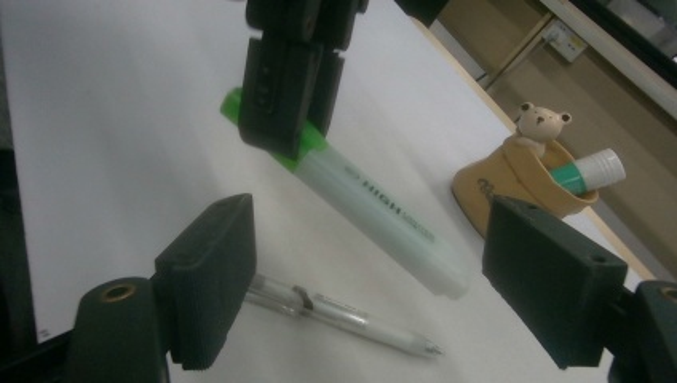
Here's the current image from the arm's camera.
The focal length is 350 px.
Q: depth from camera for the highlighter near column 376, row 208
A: approx. 13.5 centimeters
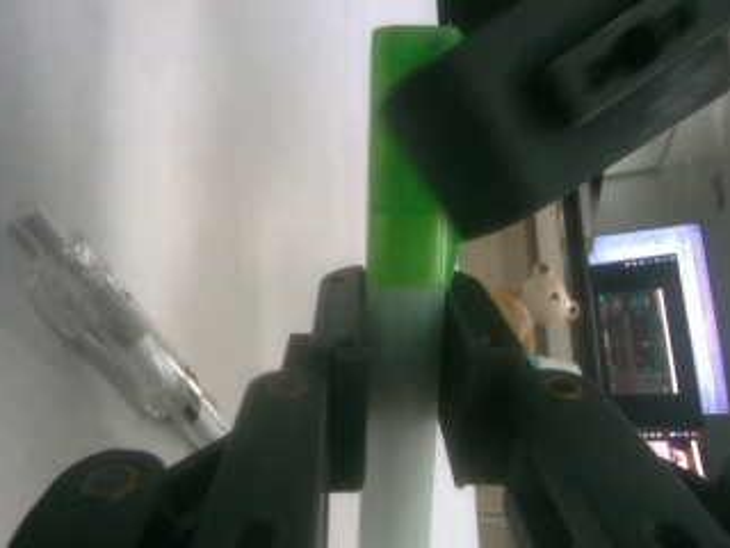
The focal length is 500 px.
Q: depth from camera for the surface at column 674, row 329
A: approx. 165.6 centimeters
